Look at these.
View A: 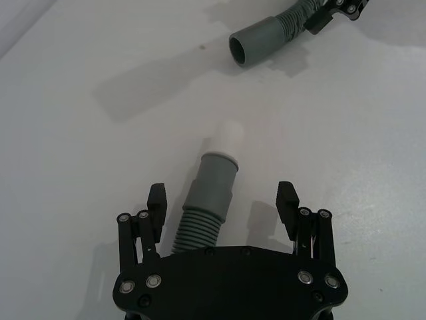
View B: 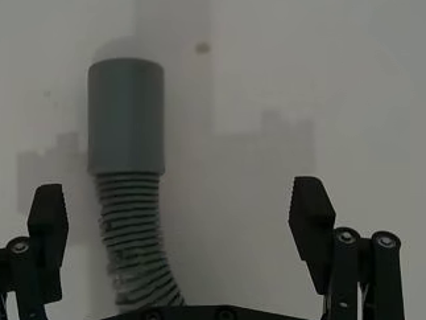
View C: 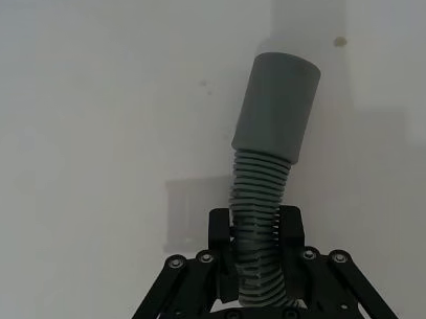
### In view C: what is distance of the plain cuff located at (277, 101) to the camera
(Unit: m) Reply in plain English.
Seen from the camera, the plain cuff located at (277, 101) lies at a depth of 0.158 m.

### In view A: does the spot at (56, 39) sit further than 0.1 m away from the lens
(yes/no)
Yes

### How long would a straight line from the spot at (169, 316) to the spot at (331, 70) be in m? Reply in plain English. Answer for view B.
As the crow flies, the spot at (169, 316) to the spot at (331, 70) is 0.125 m.

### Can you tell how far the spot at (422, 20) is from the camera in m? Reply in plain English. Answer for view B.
Measured from the camera, the spot at (422, 20) is 0.216 m away.

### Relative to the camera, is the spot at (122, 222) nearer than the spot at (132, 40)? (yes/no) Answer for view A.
Yes

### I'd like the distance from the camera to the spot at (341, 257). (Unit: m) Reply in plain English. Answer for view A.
The range from the camera to the spot at (341, 257) is 0.164 m.

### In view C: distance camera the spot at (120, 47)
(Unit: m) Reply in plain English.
The estimated depth of the spot at (120, 47) from the camera is 0.165 m.

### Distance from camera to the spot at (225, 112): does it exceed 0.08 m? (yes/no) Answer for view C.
Yes

